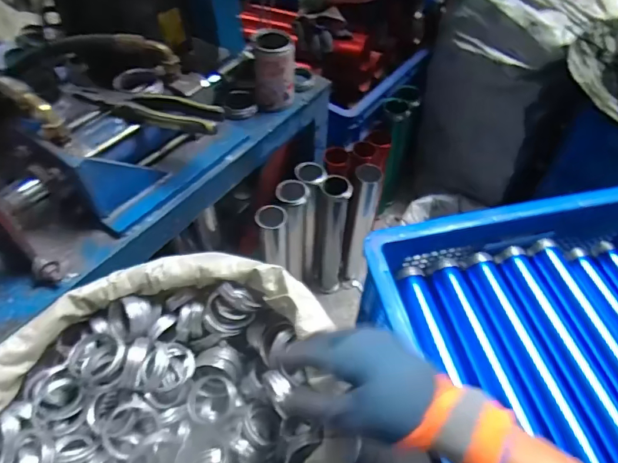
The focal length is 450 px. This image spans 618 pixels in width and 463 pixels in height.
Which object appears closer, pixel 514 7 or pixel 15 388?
pixel 15 388

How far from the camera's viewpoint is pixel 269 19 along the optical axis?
35.70 inches

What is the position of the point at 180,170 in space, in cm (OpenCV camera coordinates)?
(-17.6, -8.4, 63.3)

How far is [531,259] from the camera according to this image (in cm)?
69.0

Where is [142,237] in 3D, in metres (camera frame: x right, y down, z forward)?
(-0.214, 0.008, 0.595)

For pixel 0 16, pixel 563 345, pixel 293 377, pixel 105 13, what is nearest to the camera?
pixel 293 377

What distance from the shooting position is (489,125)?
1.04 m

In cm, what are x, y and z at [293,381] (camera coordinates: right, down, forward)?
(-1.7, 16.3, 48.8)

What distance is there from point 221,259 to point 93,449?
244 millimetres

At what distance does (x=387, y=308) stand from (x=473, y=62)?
70.3cm

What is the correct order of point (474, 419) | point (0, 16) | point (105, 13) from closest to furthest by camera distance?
point (474, 419) < point (105, 13) < point (0, 16)

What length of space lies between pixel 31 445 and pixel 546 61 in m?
1.04

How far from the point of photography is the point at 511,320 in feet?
2.07

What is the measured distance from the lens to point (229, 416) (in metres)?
0.53

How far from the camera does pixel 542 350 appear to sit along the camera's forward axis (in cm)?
60.0

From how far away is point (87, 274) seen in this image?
546mm

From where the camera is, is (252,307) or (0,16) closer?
(252,307)

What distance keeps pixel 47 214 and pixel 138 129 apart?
158 millimetres

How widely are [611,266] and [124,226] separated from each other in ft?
2.52

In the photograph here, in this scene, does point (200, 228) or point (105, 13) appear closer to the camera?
point (105, 13)

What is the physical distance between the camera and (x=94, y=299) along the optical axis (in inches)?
20.98

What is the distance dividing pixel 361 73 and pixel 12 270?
2.210 ft

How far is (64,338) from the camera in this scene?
54.9cm
